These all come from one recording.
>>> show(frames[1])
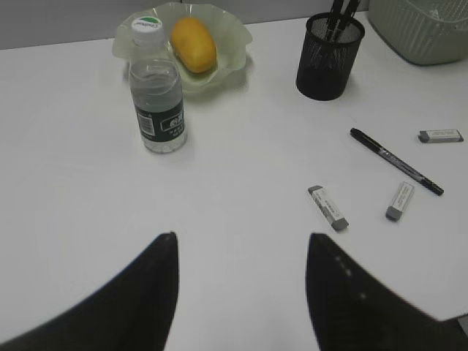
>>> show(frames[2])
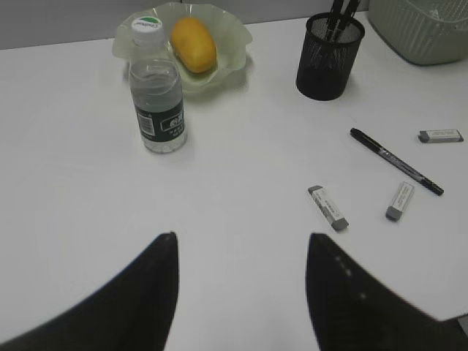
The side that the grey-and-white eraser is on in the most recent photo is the right.
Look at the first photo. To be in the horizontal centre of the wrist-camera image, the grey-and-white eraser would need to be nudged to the left.
